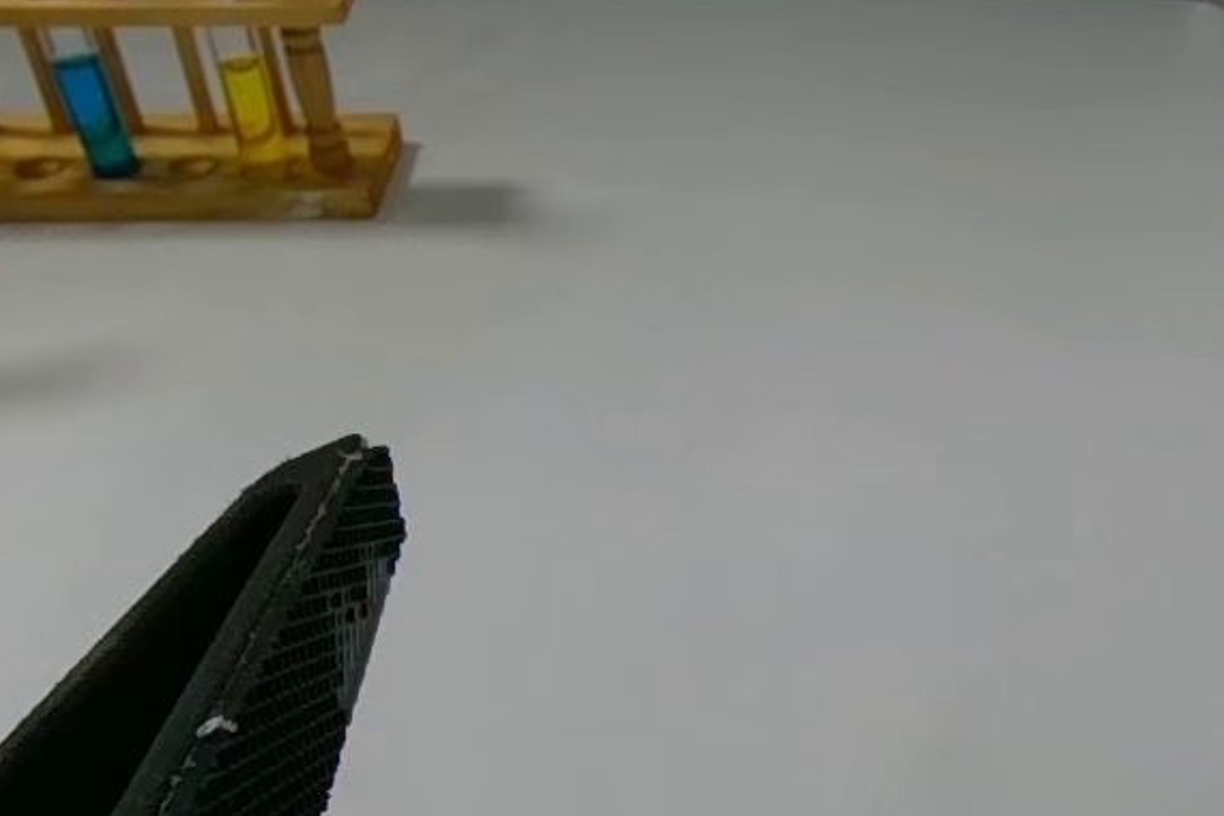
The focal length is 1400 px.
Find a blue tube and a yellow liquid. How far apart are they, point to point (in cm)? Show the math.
Blue tube: at (78, 71), depth ≈ 51.0 cm
Yellow liquid: at (241, 71), depth ≈ 54.3 cm
Difference across the image ≈ 4.8 cm
Depth difference = 54.3 - 51.0 = 3.3 cm
Straight-line distance = √(difference across the image² + depth difference²) = √(4.8² + 3.3²) = 5.8 cm
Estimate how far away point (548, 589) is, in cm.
40.4
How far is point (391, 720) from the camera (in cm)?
36.7
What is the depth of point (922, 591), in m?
0.409
